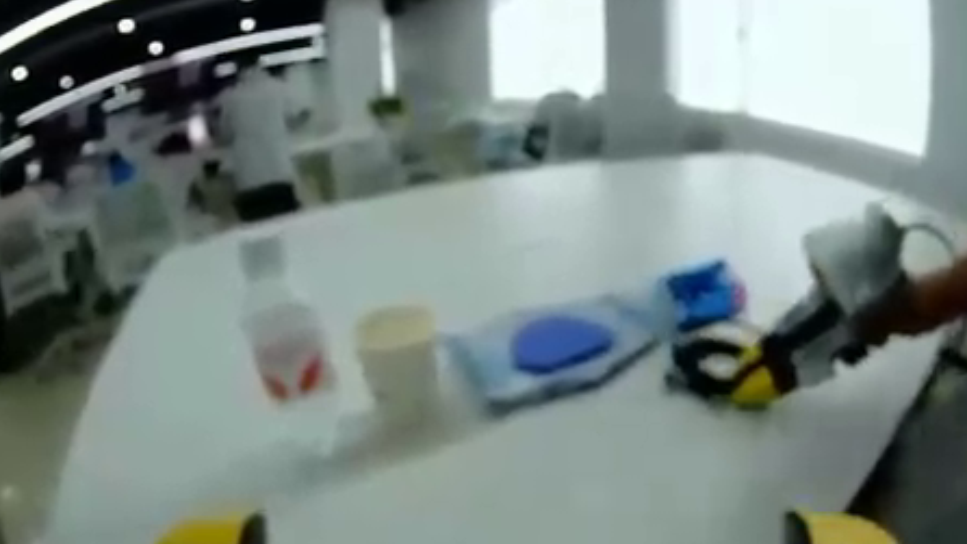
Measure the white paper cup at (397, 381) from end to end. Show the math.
Actual size ≈ 9.7 cm
Opposite edges: (394, 306), (400, 425)
Size in pixels = sqrt((400 - 394)^2 + (425 - 306)^2) = 119 px
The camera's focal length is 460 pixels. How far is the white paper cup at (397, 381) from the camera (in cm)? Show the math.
Distance from the camera = focal length * actual size / size in pixels = 460 * 9.7 / 119 = 37.5 cm
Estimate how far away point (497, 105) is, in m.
4.546
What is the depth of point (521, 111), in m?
4.143
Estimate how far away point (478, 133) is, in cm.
323.2
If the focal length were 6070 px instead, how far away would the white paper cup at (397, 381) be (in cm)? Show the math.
Distance from the camera = focal length * actual size / size in pixels = 6070 * 9.7 / 119 = 494.8 cm
